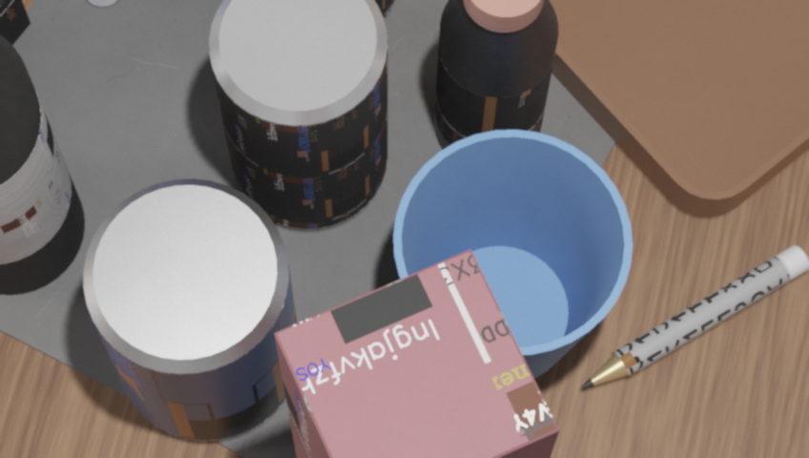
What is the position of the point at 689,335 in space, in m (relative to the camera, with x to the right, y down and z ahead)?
(0.116, 0.043, 0.830)

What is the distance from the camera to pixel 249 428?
2.674 ft

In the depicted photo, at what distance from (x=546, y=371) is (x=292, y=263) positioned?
4.50 inches

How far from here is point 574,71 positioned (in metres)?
0.853

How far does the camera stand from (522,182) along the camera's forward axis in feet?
2.614

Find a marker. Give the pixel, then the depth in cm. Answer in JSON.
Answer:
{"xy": [702, 316], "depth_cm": 83.0}

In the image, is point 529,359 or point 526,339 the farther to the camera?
point 526,339

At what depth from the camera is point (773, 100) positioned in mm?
869

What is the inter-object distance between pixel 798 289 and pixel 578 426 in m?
0.110

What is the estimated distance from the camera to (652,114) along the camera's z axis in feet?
2.844

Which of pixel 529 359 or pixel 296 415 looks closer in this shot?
pixel 296 415

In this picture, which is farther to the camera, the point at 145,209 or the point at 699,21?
the point at 699,21

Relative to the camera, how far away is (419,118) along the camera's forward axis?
0.869 meters

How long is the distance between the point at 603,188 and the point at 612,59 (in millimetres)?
127

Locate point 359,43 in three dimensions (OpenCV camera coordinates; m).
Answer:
(-0.017, -0.068, 0.746)

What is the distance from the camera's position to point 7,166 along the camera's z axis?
0.725 meters

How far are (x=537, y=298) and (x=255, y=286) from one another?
15.5cm

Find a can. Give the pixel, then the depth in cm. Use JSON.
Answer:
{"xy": [303, 104], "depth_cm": 73.8}

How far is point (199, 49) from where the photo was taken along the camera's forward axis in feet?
2.882
